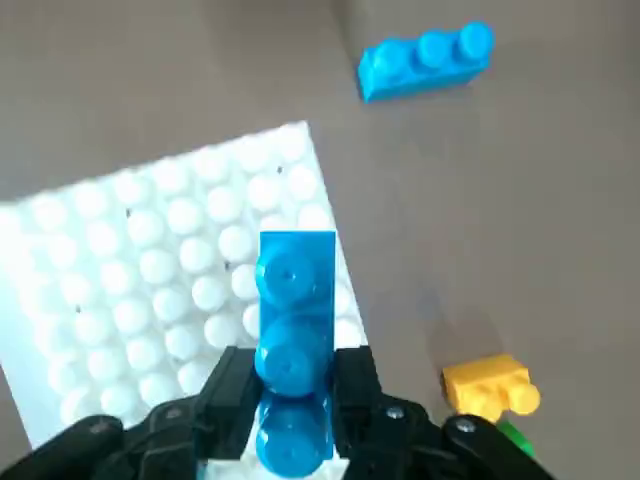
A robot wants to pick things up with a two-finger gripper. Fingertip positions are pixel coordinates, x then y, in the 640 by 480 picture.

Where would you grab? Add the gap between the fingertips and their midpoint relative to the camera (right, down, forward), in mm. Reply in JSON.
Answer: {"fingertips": [[417, 33], [427, 98]], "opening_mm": 52, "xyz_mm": [80, -143, 309]}

